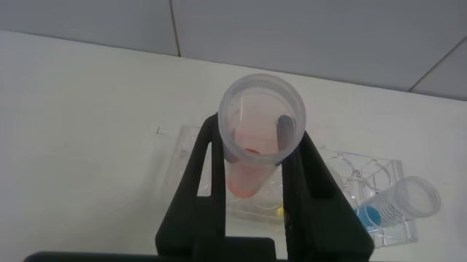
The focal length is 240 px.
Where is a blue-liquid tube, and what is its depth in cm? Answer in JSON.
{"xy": [407, 202], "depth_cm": 18.4}
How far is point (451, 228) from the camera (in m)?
0.290
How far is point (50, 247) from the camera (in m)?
0.256
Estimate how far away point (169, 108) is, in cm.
35.7
